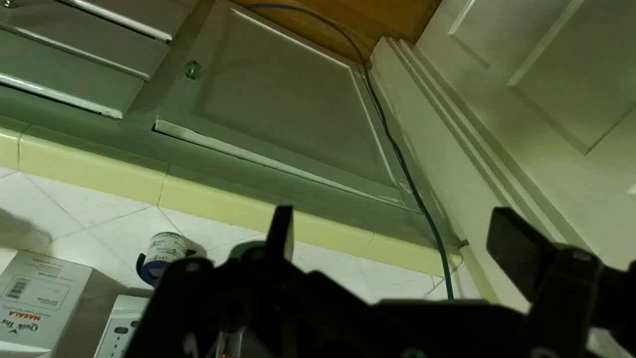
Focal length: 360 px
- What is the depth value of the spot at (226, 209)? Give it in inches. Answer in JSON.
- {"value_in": 15.4}
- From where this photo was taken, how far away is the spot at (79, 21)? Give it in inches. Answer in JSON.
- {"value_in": 16.8}
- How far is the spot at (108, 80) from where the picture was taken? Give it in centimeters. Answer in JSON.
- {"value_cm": 39.2}
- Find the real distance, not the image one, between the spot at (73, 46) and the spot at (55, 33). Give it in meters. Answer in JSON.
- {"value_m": 0.024}
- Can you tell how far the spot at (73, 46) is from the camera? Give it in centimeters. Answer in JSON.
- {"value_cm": 39.1}
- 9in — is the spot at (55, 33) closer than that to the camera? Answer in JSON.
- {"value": false}
